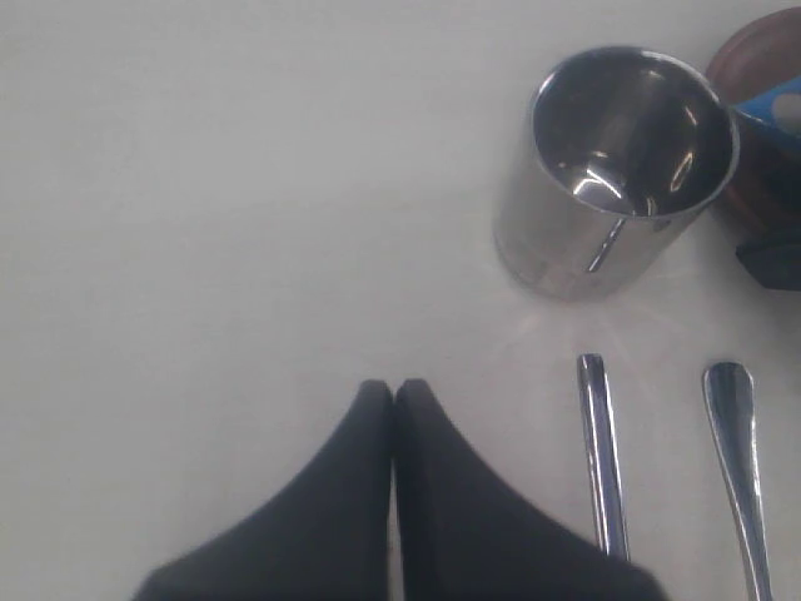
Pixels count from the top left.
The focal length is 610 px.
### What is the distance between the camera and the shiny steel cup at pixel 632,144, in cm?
26.1 centimetres

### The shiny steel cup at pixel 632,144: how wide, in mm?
68 millimetres

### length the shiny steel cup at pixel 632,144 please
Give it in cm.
10.2 centimetres

